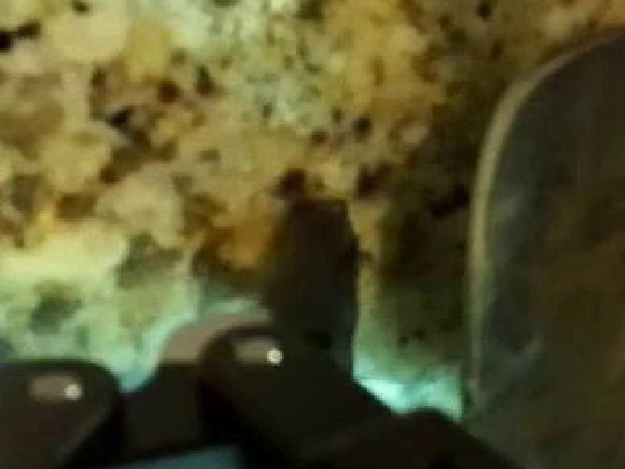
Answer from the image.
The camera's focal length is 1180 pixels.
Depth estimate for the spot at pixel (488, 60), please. roughly 16.2 cm
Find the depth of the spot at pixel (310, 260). roughly 14.2 cm
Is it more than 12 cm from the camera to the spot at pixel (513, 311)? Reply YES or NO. YES
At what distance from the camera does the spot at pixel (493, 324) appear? roughly 15.1 cm
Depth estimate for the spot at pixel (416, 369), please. roughly 17.5 cm
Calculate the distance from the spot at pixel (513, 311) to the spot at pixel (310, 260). roughly 2.9 cm
